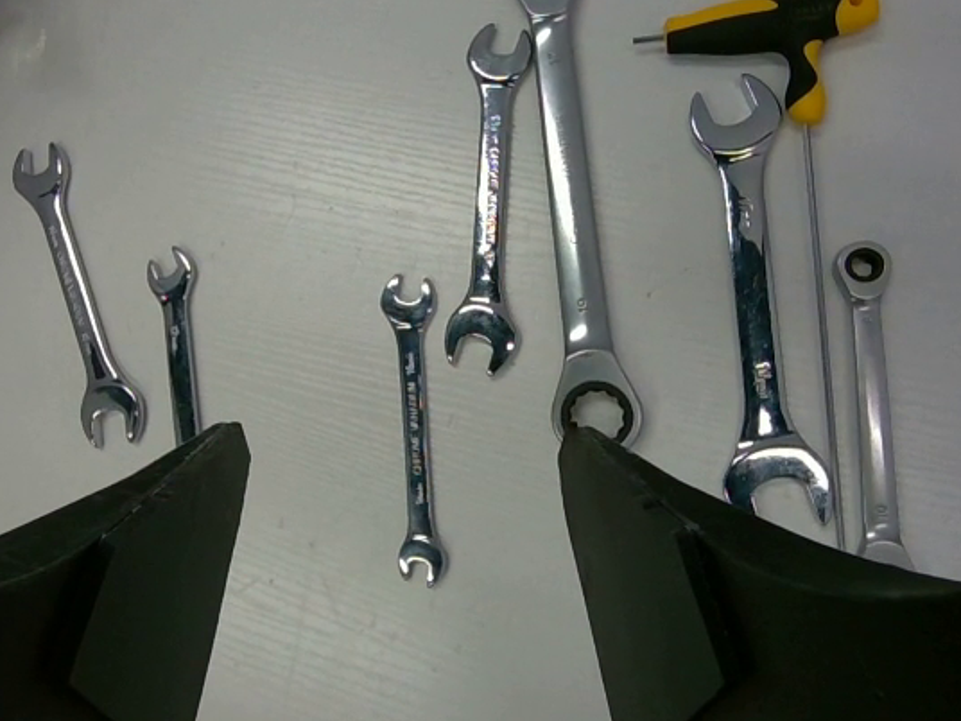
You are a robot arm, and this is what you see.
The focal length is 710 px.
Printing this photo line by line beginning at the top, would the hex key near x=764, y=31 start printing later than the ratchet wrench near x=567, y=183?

no

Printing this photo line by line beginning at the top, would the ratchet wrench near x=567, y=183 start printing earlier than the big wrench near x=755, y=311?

yes

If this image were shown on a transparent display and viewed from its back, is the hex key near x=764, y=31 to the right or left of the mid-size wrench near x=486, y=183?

left

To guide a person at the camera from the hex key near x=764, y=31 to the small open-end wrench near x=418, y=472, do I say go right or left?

left

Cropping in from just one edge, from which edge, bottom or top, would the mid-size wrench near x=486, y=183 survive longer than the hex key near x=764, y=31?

top

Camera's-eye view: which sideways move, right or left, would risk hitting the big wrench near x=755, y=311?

right

